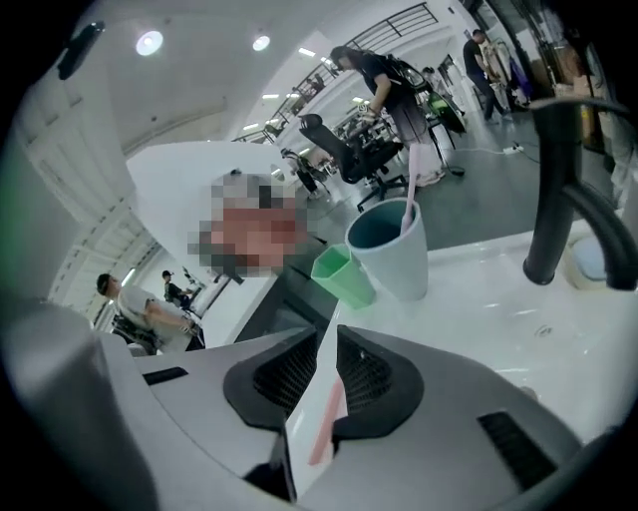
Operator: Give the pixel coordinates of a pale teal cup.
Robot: (x=393, y=261)
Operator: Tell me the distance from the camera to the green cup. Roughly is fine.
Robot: 19 centimeters
